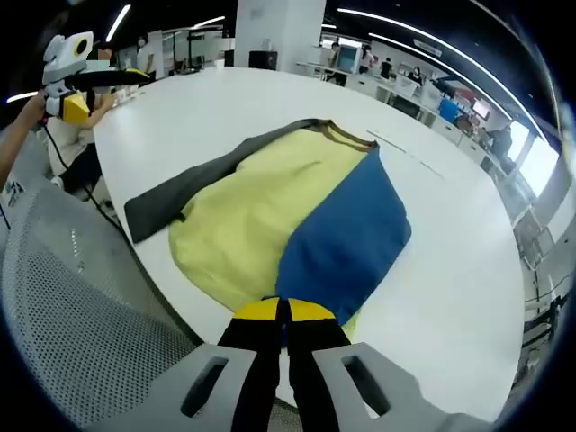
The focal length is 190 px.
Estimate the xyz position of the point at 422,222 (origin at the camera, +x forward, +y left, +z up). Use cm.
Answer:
(26.3, -23.5, -1.1)

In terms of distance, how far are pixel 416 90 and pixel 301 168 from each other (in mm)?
2412

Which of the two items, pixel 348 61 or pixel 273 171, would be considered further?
pixel 348 61

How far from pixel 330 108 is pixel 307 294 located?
601 millimetres

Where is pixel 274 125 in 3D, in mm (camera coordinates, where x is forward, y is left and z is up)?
(411, 22, 213)

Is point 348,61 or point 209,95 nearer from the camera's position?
point 209,95

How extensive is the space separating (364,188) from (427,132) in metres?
0.755

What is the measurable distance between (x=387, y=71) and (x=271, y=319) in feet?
23.597

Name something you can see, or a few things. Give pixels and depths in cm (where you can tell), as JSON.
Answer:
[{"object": "grey mesh chair", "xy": [81, 324]}, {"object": "dark sleeve", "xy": [171, 202], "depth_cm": 22.5}, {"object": "blue panel", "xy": [346, 234], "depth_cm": 21.3}]

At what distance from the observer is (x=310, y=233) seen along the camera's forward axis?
0.210 metres

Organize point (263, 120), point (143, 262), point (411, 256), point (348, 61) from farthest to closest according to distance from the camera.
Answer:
1. point (348, 61)
2. point (263, 120)
3. point (411, 256)
4. point (143, 262)

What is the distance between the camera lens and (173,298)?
0.517 feet

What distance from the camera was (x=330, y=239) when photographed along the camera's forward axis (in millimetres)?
205

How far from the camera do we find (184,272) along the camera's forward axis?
176 millimetres

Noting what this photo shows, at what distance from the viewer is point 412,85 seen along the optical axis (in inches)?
56.39

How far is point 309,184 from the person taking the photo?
0.911ft

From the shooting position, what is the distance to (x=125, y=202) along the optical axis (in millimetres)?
225

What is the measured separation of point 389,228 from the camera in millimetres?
226
